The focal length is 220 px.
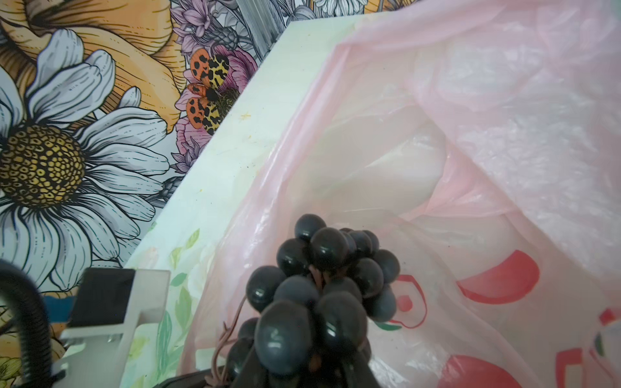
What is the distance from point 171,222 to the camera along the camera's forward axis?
349 millimetres

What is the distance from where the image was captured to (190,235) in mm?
323

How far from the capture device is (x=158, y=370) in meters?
0.254

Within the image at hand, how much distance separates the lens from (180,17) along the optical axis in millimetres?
375

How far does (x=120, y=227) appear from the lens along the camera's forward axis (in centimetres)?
38.6

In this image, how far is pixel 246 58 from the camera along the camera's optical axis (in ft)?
1.642

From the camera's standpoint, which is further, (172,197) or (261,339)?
(172,197)

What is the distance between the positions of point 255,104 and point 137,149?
0.703 feet

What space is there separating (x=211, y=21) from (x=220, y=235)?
39.0cm

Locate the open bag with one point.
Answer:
[453,175]

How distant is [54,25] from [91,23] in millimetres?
38

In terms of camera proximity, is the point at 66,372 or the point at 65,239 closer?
the point at 66,372

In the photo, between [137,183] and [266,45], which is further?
[266,45]

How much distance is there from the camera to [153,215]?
1.401 ft

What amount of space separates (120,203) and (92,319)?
33.0 centimetres

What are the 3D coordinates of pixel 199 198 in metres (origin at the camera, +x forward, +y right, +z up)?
(0.350, -0.168, 0.011)

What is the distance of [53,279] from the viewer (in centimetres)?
33.0

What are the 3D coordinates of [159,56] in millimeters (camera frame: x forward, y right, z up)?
(364, -241, 235)
